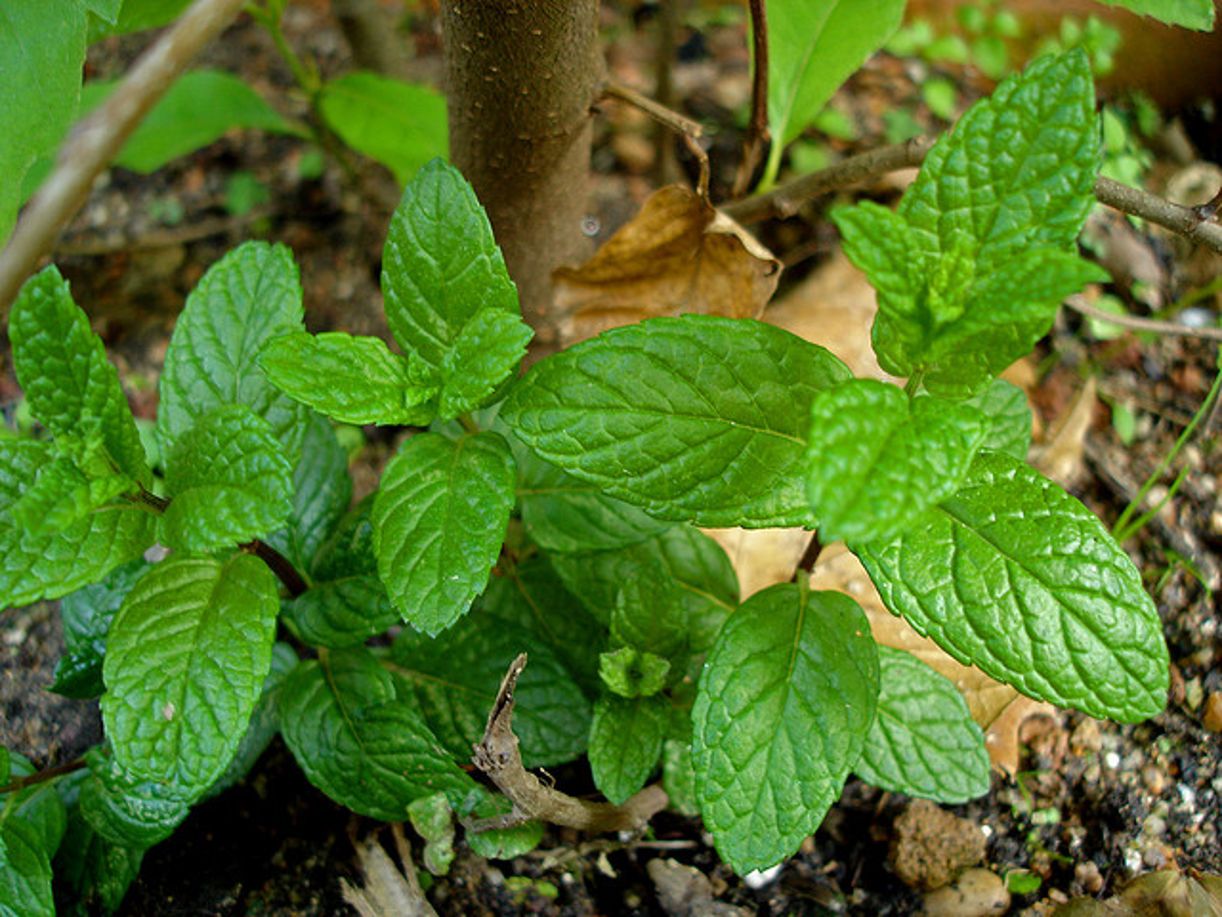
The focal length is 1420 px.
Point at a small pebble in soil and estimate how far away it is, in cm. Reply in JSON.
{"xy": [934, 845], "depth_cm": 23.8}
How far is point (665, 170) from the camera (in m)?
0.320
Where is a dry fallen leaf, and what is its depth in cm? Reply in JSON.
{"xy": [667, 270], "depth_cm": 26.9}
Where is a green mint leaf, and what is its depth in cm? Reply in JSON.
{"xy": [680, 415], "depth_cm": 19.9}
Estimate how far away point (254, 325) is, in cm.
22.3
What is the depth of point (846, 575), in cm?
26.5
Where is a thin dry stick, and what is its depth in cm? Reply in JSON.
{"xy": [547, 797], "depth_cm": 21.7}
